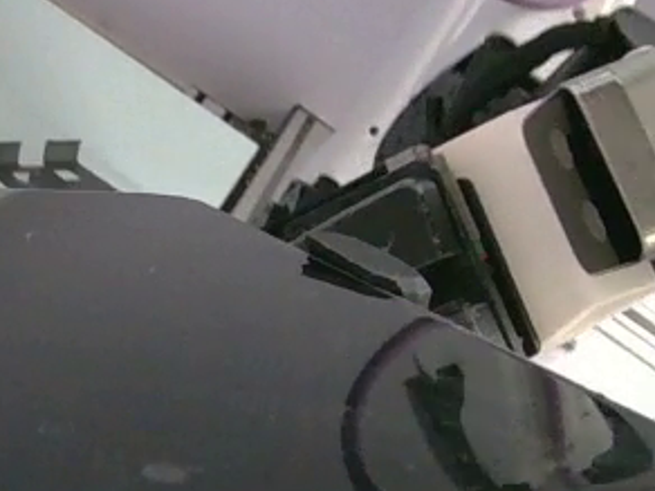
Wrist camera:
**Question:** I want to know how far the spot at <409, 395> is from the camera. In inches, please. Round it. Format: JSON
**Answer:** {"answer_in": 4}

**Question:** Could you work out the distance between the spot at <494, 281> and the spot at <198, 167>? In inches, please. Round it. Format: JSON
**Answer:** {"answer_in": 21}

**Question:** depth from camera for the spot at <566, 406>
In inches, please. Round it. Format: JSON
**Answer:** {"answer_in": 4}

